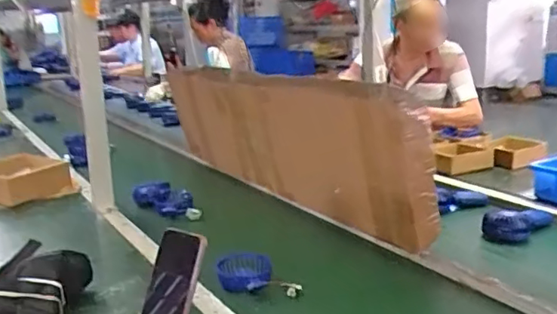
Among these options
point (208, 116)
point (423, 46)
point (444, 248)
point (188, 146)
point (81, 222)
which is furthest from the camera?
point (423, 46)

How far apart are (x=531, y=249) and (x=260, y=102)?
598mm

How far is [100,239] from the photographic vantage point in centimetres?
111.4

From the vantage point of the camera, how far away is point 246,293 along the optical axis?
34.56 inches

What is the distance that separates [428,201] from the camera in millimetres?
946

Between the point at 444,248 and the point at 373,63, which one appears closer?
the point at 444,248

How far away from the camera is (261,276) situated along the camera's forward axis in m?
0.879

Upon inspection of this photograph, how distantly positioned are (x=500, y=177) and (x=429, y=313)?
74.0cm

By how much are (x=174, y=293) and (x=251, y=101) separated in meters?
0.586

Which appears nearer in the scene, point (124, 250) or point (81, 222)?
point (124, 250)

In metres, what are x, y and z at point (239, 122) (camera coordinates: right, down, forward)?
(-0.091, -0.080, 1.333)

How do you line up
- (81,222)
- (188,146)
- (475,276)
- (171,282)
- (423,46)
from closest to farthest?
(171,282), (475,276), (81,222), (188,146), (423,46)

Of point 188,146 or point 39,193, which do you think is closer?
point 39,193

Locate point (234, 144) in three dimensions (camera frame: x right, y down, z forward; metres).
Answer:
(-0.109, -0.031, 1.409)

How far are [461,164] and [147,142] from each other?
3.532ft

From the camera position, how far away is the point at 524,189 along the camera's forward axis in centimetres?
139.4

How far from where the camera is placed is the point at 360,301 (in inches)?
34.92

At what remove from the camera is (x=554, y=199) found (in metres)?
1.205

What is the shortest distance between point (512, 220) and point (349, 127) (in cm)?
36.7

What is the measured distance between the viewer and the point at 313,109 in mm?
1072

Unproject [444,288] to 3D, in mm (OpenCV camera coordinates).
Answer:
(260, 205, 888)

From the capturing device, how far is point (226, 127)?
1412 millimetres

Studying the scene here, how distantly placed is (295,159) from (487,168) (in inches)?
21.65
